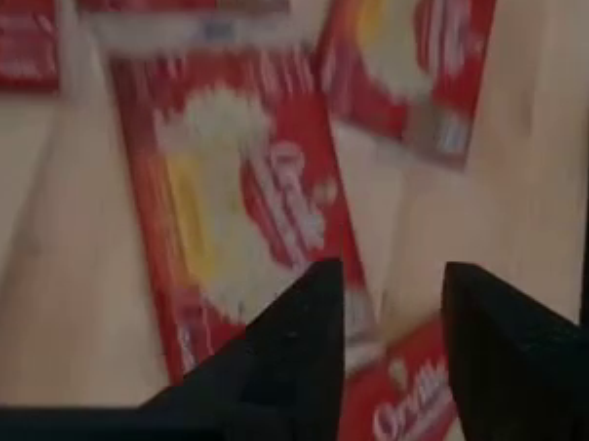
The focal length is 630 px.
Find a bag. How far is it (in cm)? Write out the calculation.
Pixel: (235, 205)
Opposite edges: (139, 221), (340, 180)
Apparent size = √((340 − 139)² + (221 − 180)²) = 205 px
Actual size ≈ 10.2 cm
Distance from the camera = focal length × actual size / apparent size = 630 × 10.2 / 205 = 31.3 cm
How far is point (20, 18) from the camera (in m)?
0.27
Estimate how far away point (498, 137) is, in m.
0.41
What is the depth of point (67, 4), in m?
0.29
